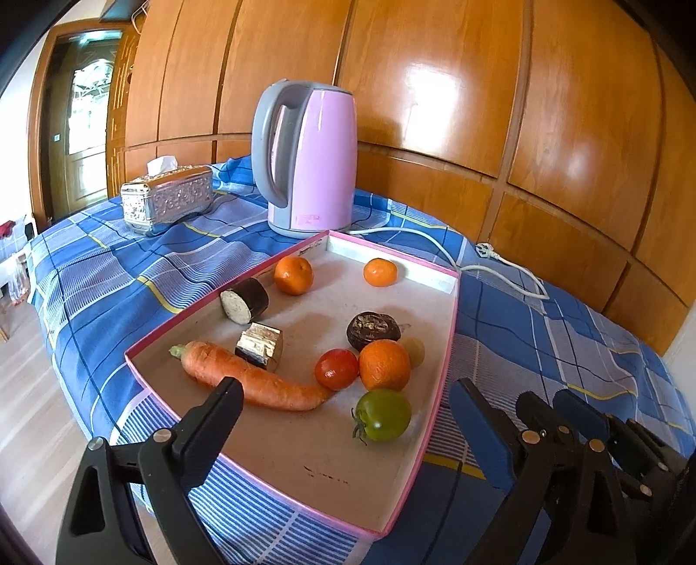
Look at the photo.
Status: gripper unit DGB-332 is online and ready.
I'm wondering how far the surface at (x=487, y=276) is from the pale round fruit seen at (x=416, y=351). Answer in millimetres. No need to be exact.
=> 279
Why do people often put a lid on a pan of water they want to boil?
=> The lid traps heat and steam, so the water boils sooner.
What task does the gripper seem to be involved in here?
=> It seems to be picking up or sorting fruit and vegetables in a shallow tray.
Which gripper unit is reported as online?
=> DGB-332
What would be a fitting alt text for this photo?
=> A black gripper reaches over a pink-edged tray of fruit and vegetables on a blue checked tablecloth, with a kettle behind.
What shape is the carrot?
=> It is long and roughly cylindrical, tapering towards one end.
